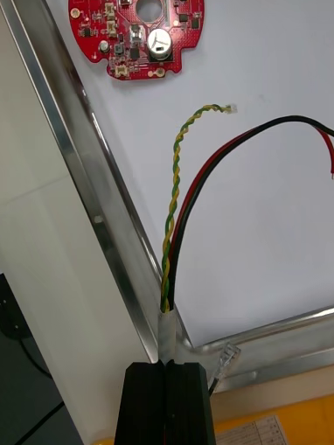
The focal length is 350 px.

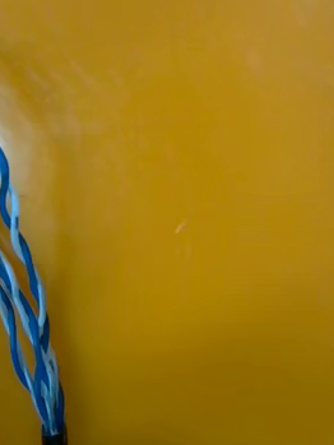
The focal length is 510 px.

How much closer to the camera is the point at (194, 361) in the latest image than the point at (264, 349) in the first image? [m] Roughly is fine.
0.16 metres
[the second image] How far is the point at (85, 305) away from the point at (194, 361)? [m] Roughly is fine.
0.02 metres
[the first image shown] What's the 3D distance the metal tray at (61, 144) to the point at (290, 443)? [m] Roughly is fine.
0.26 metres
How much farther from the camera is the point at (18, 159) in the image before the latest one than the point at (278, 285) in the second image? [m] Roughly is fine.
0.18 metres
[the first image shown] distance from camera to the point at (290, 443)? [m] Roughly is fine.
0.24 metres
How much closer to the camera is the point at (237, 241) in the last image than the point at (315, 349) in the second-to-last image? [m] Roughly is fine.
0.15 metres
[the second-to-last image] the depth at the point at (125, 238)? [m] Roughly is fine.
0.25 metres
